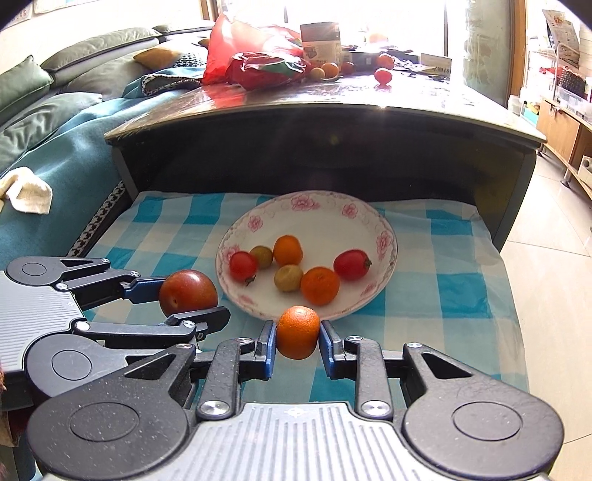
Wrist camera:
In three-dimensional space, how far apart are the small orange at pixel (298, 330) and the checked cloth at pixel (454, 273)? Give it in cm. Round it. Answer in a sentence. Taking depth into account, the small orange at pixel (298, 330) and the checked cloth at pixel (454, 273) are 21 cm apart.
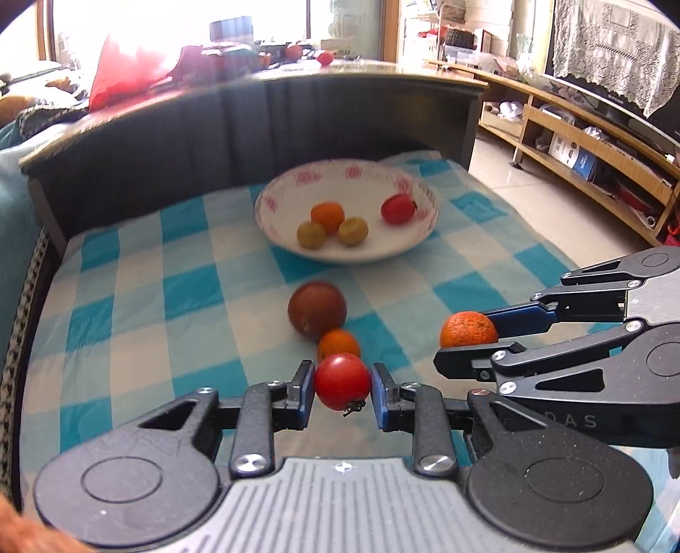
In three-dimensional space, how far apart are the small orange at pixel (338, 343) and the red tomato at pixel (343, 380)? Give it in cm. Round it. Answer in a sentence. Taking depth into account, the small orange at pixel (338, 343) and the red tomato at pixel (343, 380) are 7 cm apart.
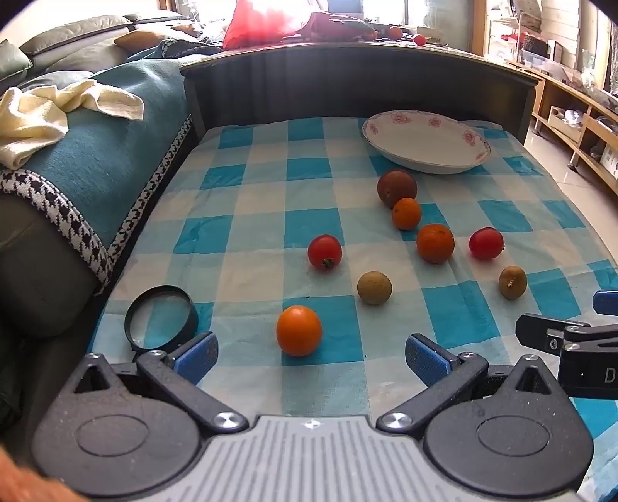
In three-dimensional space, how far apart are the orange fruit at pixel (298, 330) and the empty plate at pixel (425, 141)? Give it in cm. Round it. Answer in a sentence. Taking depth into account, the orange fruit at pixel (298, 330) and the empty plate at pixel (425, 141) are 35 cm apart.
